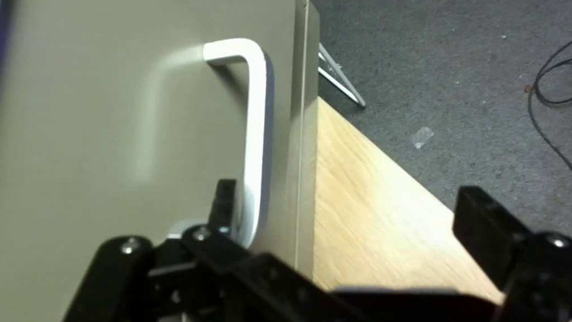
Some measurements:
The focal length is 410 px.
From where the camera stands, is point column 515, row 118 or point column 180, row 278 closer?
=> Point column 180, row 278.
Give the depth of point column 485, row 129 relative to the camera.
=> Approximately 46.3 inches.
what is distance of point column 528, row 290 to the camera
=> Approximately 3.6 inches.
Of point column 376, row 193 and point column 472, row 36, is the latter farther from the camera?
=> Yes.
From the camera, how far is point column 545, row 44?
=> Approximately 46.1 inches.
If you measured straight from point column 545, row 44 to point column 515, row 118 with a ruler, what would you get?
=> Approximately 8.9 inches.
